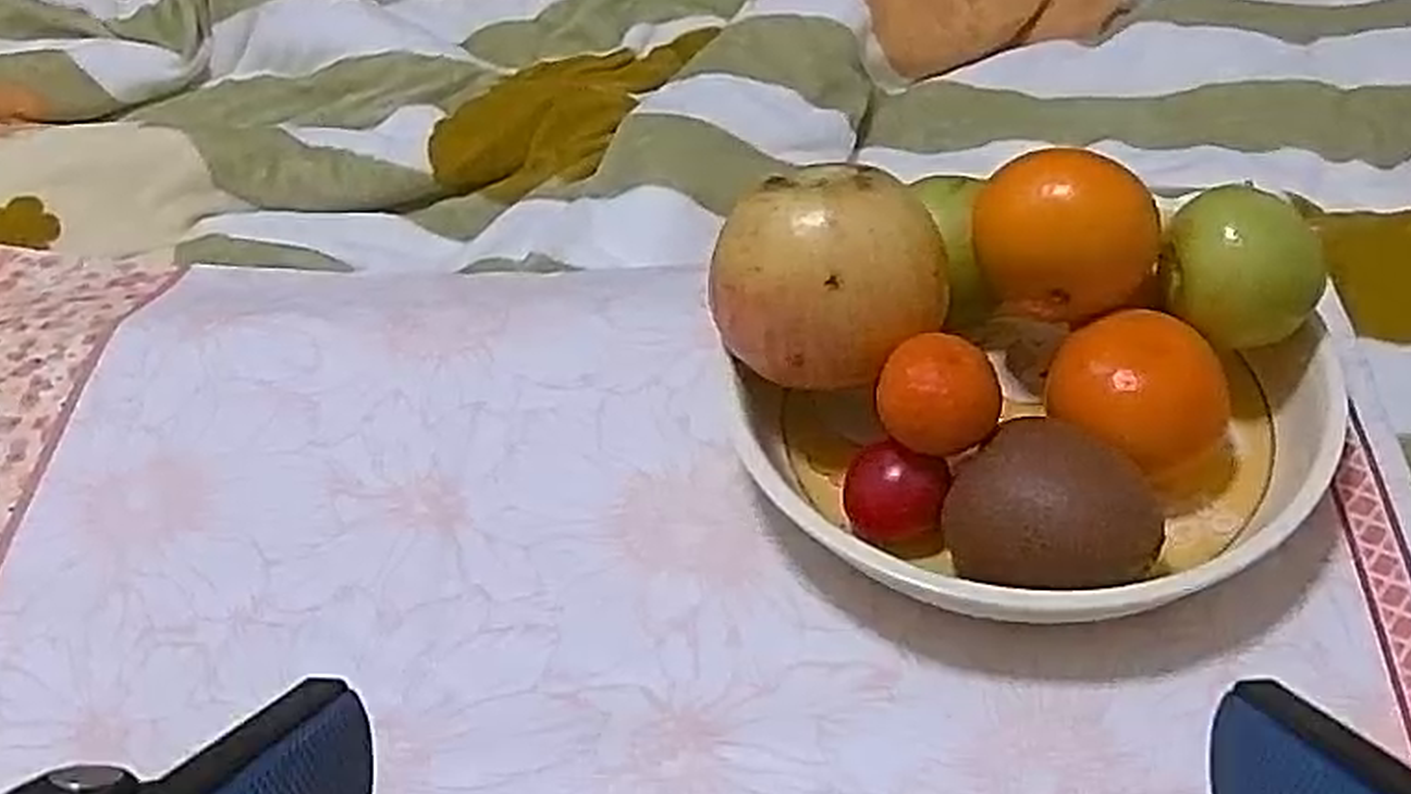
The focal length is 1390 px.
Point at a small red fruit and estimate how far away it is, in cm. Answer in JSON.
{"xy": [897, 493], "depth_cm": 39.9}
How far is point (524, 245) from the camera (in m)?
0.78
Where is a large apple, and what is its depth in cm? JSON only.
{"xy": [827, 274], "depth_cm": 39.2}
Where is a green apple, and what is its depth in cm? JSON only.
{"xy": [1241, 263], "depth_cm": 41.2}
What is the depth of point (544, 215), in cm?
80.8
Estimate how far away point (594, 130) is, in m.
0.88
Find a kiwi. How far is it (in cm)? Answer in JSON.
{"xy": [1051, 504], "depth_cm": 37.2}
